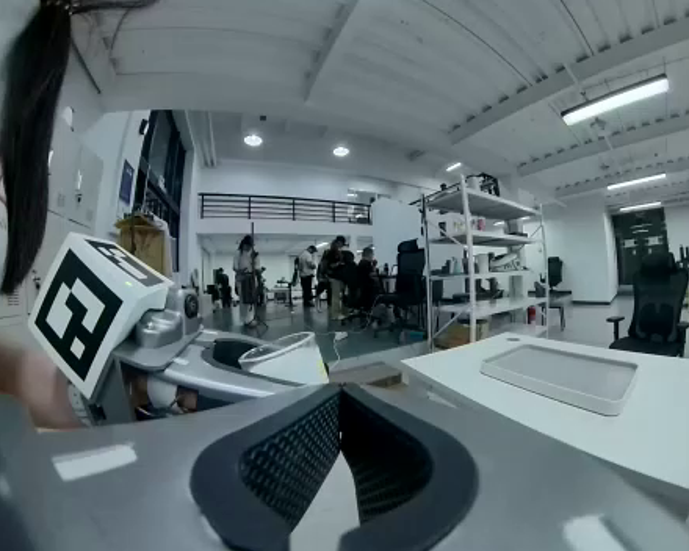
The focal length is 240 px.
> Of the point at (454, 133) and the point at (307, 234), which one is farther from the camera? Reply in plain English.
The point at (307, 234) is more distant.
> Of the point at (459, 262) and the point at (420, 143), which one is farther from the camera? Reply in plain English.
The point at (420, 143) is more distant.
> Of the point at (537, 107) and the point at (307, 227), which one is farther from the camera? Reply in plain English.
The point at (307, 227) is more distant.
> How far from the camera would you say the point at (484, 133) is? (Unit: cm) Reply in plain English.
Its depth is about 208 cm.
